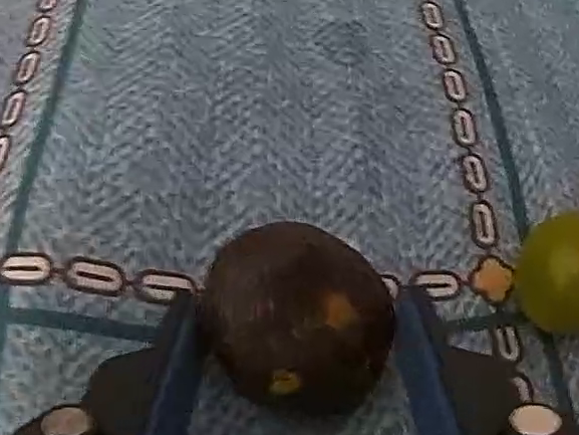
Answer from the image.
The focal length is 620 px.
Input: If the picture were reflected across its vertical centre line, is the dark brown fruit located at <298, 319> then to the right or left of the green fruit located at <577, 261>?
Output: right
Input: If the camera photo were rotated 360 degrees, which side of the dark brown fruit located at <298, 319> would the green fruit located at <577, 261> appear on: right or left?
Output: right
